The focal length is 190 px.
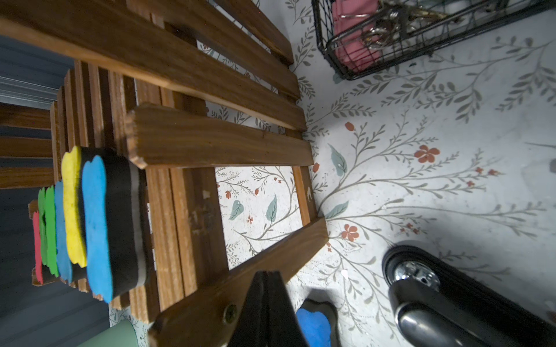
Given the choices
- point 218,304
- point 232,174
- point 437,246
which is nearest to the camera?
point 218,304

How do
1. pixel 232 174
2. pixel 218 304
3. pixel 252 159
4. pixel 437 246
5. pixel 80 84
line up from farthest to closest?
pixel 232 174 → pixel 80 84 → pixel 437 246 → pixel 252 159 → pixel 218 304

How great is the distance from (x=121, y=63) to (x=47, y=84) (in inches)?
28.78

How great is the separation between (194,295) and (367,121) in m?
0.186

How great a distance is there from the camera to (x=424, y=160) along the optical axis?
0.527ft

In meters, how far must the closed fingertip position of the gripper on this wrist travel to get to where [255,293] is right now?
0.020

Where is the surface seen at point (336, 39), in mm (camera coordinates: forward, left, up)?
(128, -45, 81)

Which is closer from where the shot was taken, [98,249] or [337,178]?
[98,249]

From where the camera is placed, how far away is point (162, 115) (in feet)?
0.273

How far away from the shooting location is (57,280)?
0.708 feet

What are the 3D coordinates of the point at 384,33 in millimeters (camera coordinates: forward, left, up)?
(145, -86, 95)

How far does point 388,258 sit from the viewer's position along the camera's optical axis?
17.1cm

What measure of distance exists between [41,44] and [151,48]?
0.034 metres

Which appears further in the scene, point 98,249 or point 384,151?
point 384,151

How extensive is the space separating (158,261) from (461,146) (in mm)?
221

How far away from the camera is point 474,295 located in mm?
138

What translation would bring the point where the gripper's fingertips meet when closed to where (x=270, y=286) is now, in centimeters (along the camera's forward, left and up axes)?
(-1.5, 0.0, 0.6)

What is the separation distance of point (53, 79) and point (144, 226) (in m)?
0.684

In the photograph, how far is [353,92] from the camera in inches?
7.50

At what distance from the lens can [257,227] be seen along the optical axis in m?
0.259

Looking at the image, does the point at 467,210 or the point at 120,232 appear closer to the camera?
the point at 120,232

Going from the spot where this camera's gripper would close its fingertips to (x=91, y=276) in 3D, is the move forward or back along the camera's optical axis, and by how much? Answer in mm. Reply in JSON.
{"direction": "forward", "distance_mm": 19}

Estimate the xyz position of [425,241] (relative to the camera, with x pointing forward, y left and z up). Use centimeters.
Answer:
(16.1, -12.9, -5.5)

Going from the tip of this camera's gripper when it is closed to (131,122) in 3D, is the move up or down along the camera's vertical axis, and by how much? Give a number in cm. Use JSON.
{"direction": "up", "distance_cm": 6.8}

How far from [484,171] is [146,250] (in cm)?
23.4

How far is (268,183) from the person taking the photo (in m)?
0.248

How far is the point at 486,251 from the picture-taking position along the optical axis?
0.141 metres
